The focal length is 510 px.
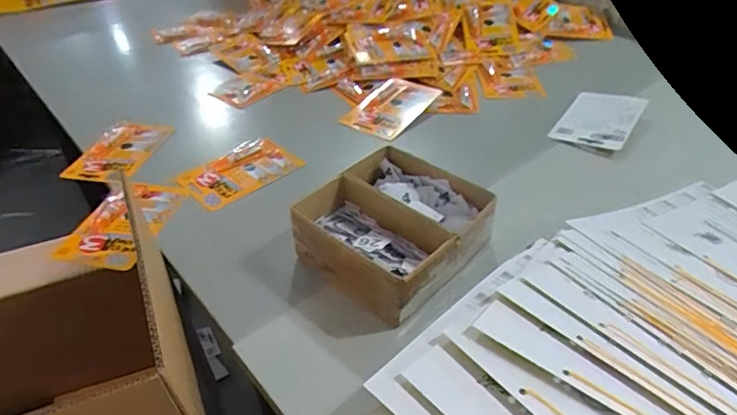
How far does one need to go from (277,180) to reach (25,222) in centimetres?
161.4

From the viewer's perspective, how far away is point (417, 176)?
2.092 ft

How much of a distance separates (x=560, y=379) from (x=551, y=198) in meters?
0.361

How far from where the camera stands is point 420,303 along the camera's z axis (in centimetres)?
54.6

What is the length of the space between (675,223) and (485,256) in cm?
22.7

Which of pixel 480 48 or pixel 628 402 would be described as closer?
pixel 628 402

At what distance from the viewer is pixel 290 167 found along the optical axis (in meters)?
0.754

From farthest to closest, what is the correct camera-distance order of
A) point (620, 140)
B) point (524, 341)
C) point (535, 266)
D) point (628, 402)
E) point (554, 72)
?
point (554, 72)
point (620, 140)
point (535, 266)
point (524, 341)
point (628, 402)

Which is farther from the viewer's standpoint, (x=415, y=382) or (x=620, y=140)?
(x=620, y=140)

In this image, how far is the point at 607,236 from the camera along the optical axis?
22.09 inches

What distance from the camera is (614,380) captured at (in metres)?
0.388

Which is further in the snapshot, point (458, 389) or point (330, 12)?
point (330, 12)

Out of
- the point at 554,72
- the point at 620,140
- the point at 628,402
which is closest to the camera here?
the point at 628,402

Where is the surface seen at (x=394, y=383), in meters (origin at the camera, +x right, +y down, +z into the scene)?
(0.020, 0.137, 0.399)

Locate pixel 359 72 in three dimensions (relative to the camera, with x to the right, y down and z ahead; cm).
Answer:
(-1.6, -23.7, 90.0)

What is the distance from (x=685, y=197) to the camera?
0.654m

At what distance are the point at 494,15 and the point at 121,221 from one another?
2.564ft

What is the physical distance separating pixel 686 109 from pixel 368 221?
0.535 meters

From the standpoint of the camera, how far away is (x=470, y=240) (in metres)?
0.557

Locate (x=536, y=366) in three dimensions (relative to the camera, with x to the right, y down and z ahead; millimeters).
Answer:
(130, 123, 397)

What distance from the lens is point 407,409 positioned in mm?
386

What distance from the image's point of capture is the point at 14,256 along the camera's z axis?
679 millimetres

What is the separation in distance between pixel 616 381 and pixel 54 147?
2190mm
